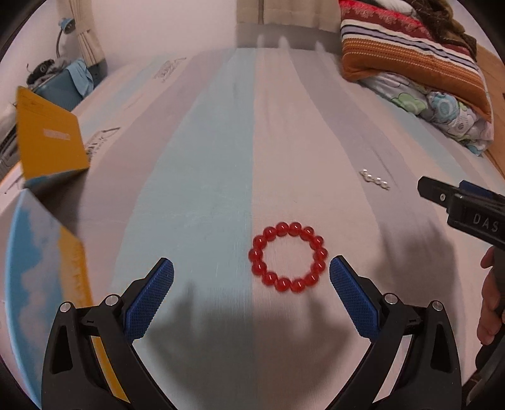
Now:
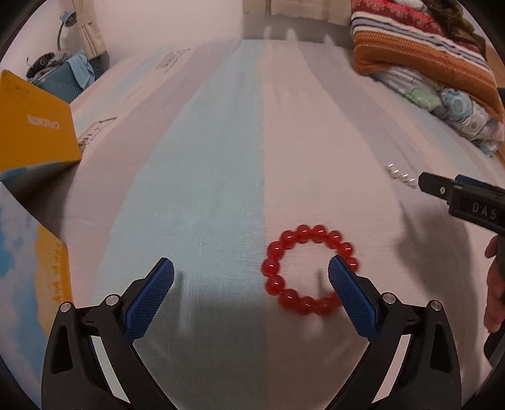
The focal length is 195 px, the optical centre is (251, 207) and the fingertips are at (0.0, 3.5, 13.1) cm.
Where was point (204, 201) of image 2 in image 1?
[203, 204]
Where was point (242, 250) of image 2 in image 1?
[234, 247]
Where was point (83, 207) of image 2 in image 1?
[96, 210]
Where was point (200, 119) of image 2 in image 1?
[199, 130]
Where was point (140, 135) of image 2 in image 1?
[144, 146]
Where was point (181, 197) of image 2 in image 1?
[184, 201]
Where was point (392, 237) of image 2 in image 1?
[363, 236]
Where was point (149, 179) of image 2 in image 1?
[156, 186]
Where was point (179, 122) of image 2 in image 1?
[179, 134]
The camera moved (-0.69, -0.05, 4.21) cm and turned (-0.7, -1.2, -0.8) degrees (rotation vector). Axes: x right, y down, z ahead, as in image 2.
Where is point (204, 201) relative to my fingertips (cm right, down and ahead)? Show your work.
Match in image 1: (203, 204)
Lens distortion: small
Corrected for the turn = (203, 204) rotated by (0.7, 1.2, 0.8) degrees = (207, 201)
Shift in x = 207 − 204 = 3 px, too small to triangulate
Estimated depth ≈ 17.4 cm
Right of the camera = (x − centre x) × depth / focal length = (204 − 251) × 17.4 / 195 = -4.2 cm
Down from the camera = (y − centre y) × depth / focal length = (201 − 207) × 17.4 / 195 = -0.5 cm
From the fingertips = (right, down, depth) − fingertips = (-4.2, -0.5, 17.4) − (0.0, 3.5, 13.1) = (-4.2, -4.0, 4.3) cm
If I closed now, would that point be between the fingertips? no
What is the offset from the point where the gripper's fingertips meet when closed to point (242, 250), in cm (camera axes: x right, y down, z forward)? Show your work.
Match in image 1: (234, 247)
Lens distortion: small
Corrected for the turn = (234, 247) rotated by (0.7, 1.2, 0.8) degrees = (238, 244)
Shift in y = 244 − 250 = -6 px, too small to triangulate
Estimated depth ≈ 14.5 cm
Right of the camera = (x − centre x) × depth / focal length = (242 − 251) × 14.5 / 195 = -0.7 cm
Down from the camera = (y − centre y) × depth / focal length = (250 − 207) × 14.5 / 195 = 3.2 cm
From the fingertips = (right, down, depth) − fingertips = (-0.7, 3.2, 14.5) − (0.0, 3.5, 13.1) = (-0.7, -0.3, 1.4) cm
If I closed now, would that point be between the fingertips? maybe
